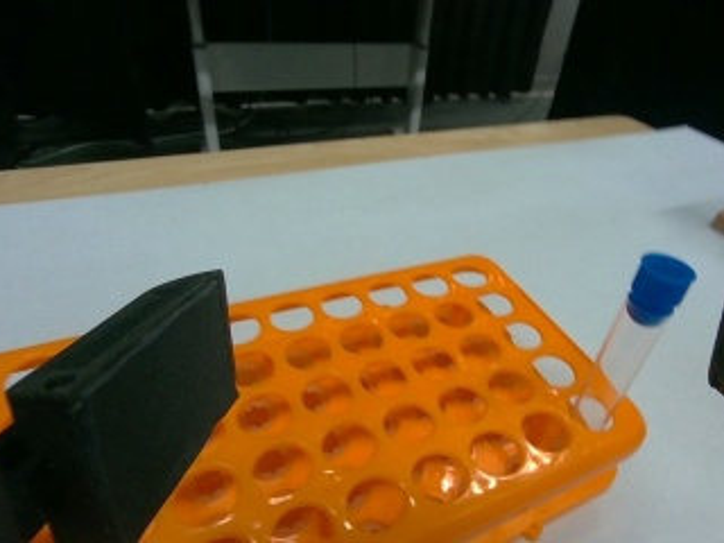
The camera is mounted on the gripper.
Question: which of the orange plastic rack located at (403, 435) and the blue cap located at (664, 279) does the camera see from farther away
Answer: the orange plastic rack

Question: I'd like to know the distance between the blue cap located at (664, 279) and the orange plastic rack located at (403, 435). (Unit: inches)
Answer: 4.0 inches

